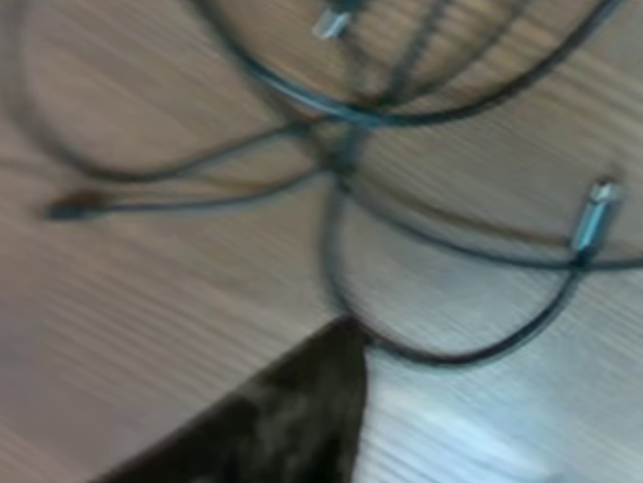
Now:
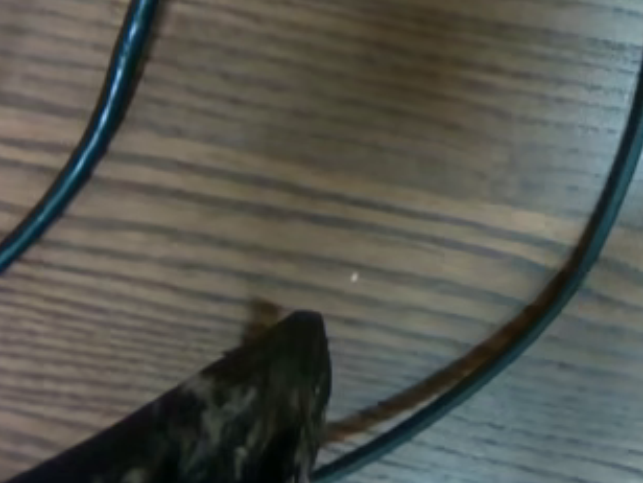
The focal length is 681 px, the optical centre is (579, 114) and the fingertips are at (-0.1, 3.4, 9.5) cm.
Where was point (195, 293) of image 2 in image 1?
[584, 148]
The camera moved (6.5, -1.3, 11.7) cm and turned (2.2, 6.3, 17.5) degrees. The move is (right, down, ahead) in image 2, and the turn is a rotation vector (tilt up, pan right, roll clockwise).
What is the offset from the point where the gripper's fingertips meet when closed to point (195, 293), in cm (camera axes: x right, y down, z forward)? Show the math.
Match in image 1: (584, 148)
Lens distortion: small
Without the rotation = (584, 148) rotated by (-2.2, -6.3, -17.5) degrees = (524, 182)
Shift in x = 524 - 195 = 329 px
Pixels from centre = 524 - 579 = -55 px
Depth = (focal length × move right - pixels from centre × move ahead) / shift = (681 × 6.5 - (-55) × 11.7) / 329 = (4426.5 - (-643.5)) / 329 = 5070 / 329 = 15.4 cm
Right of the camera = (x - centre x) × depth / focal length = (195 - 579) × 15.4 / 681 = -8.7 cm
Down from the camera = (y - centre y) × depth / focal length = (293 - 114) × 15.4 / 681 = 4.0 cm
From the fingertips = (right, down, depth) - fingertips = (-8.7, 4.0, 15.4) - (-0.1, 3.4, 9.5) = (-8.6, 0.6, 5.9) cm
Would the fingertips close on that exact spot? no
